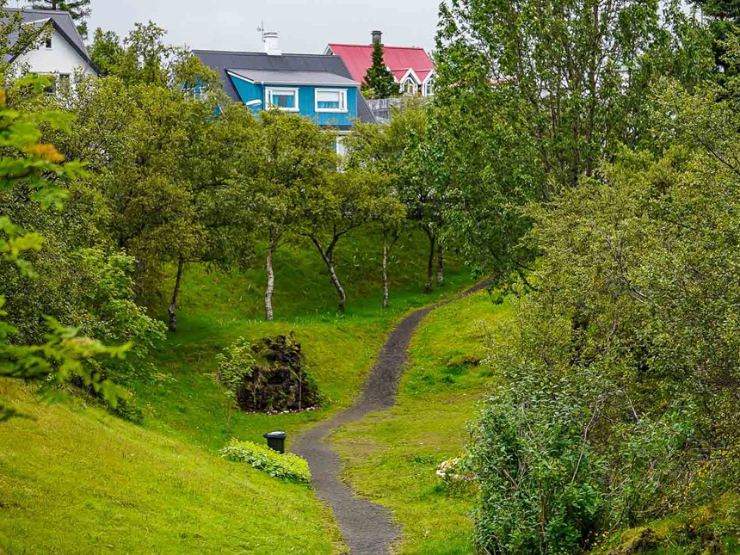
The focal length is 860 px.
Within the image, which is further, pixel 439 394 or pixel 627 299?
pixel 439 394

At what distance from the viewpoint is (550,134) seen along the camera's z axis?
34.3m

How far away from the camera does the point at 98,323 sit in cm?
2064

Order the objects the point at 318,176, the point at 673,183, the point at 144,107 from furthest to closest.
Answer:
the point at 318,176 > the point at 144,107 > the point at 673,183

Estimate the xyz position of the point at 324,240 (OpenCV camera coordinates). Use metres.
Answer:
(-3.29, -2.70, 62.98)

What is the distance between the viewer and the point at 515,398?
1773 centimetres

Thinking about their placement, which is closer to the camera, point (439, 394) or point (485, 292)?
point (439, 394)

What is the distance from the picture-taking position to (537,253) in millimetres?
33705

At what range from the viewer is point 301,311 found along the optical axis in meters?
57.6

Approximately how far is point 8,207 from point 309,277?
46.3 metres

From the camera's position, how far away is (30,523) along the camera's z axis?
675 inches

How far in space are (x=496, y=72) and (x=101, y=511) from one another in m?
24.0

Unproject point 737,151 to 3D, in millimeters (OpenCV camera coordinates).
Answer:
(7199, -2476, 16821)

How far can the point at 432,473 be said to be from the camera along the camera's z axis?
28.9 metres

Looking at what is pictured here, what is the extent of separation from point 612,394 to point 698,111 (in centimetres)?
642

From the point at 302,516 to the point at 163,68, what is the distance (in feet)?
122

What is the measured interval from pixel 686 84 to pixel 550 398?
19626 millimetres

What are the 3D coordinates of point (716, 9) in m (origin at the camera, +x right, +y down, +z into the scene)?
(16.98, -13.12, 42.14)

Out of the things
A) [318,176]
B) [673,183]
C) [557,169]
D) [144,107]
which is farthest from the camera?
[318,176]

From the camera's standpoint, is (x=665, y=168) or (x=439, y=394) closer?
(x=665, y=168)

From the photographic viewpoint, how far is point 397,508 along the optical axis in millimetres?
24976

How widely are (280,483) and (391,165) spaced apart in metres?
36.9

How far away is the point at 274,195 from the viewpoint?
50.2 metres
